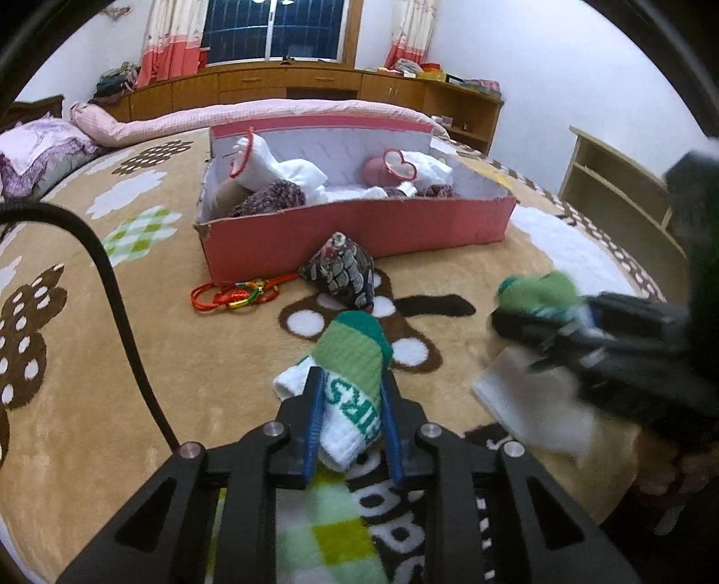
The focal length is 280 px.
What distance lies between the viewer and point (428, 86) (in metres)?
1.528

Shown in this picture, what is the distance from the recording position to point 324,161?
0.288 metres

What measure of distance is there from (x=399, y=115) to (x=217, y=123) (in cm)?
70.4

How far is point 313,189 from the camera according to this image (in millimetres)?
192

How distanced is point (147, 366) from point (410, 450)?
0.140 m

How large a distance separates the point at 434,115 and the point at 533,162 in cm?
87.1

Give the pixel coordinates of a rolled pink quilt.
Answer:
(269, 114)

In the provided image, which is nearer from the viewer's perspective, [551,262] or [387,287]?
[387,287]

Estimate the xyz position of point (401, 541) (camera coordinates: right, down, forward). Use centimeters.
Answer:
(2.1, 9.0, 7.6)

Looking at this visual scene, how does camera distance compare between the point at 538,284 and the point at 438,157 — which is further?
the point at 438,157

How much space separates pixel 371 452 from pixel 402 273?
12.6 centimetres

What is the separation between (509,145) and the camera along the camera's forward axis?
1.418 meters

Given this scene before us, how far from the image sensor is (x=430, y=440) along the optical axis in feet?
0.232

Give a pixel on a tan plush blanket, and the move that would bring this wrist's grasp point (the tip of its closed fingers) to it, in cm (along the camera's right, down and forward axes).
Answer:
[148, 359], offset (-11.3, -0.5, -0.5)

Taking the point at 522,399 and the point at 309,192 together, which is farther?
the point at 309,192

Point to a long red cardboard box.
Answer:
[359, 229]

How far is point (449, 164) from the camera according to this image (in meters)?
0.298

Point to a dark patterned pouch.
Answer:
(343, 272)

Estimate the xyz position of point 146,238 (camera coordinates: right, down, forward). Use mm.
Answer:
(-195, -67, 209)

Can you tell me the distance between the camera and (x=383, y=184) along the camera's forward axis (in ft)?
0.976

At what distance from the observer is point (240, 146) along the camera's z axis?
15.7 centimetres
